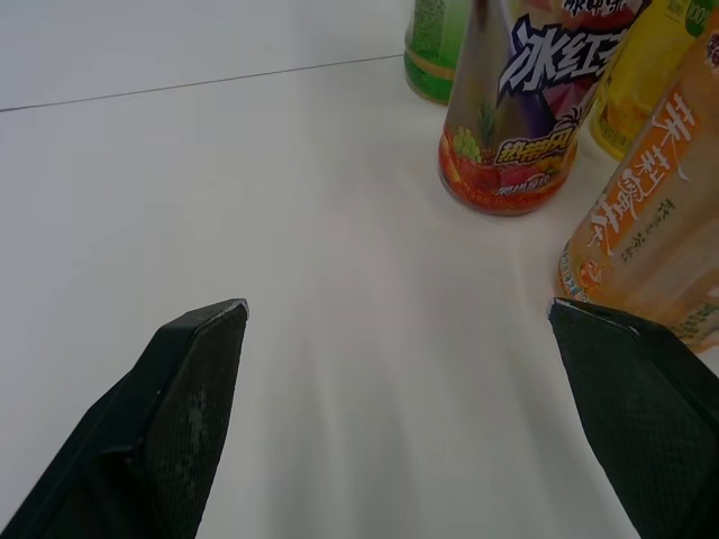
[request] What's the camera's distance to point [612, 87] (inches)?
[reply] roughly 8.5 inches
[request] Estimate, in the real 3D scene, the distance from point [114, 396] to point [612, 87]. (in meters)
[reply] roughly 0.246 meters
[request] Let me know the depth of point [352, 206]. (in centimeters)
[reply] roughly 21.6 centimeters
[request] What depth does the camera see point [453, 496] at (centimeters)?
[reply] roughly 14.4 centimeters
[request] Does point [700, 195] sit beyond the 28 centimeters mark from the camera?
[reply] no
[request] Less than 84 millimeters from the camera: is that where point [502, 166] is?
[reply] no
